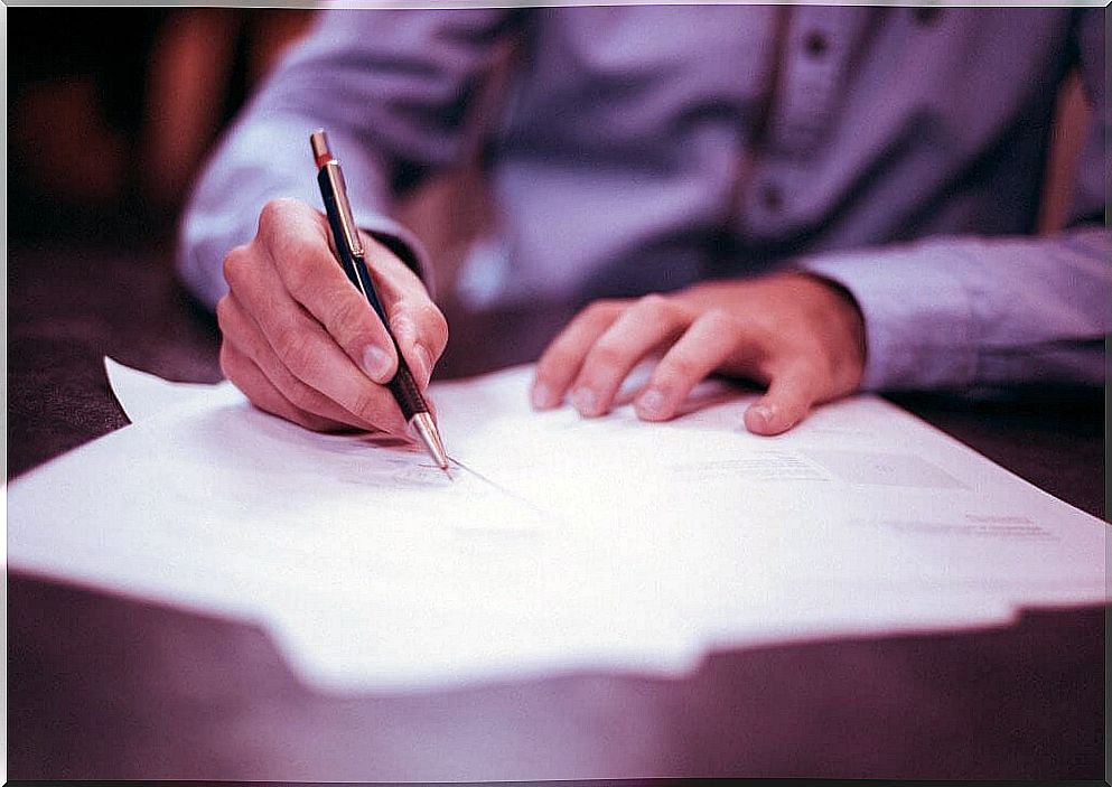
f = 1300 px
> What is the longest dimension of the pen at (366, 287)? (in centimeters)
around 13 cm
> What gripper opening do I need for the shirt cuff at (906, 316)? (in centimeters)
around 8 cm
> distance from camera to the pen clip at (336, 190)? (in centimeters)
around 49 cm
